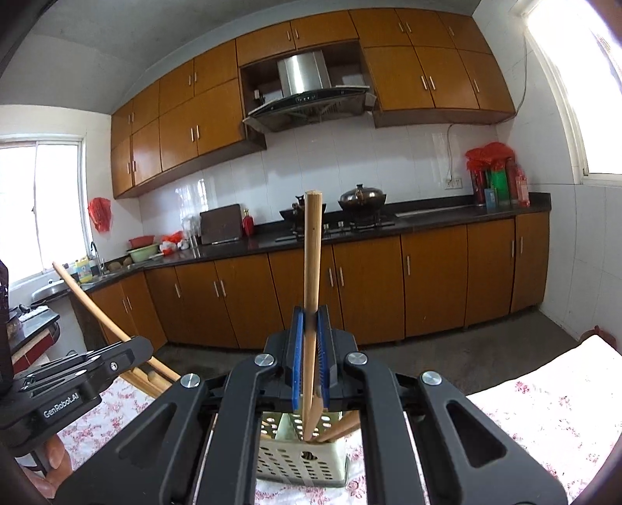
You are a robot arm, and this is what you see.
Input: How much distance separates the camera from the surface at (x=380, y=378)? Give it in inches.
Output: About 2.6 inches.
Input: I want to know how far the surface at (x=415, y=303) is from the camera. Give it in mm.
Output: About 1286 millimetres.
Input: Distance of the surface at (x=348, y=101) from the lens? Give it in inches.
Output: About 52.3 inches.
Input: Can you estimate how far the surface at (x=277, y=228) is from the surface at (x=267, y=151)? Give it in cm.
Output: About 64.2 centimetres.
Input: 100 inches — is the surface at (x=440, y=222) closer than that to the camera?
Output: Yep.
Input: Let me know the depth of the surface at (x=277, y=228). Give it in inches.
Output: About 74.3 inches.
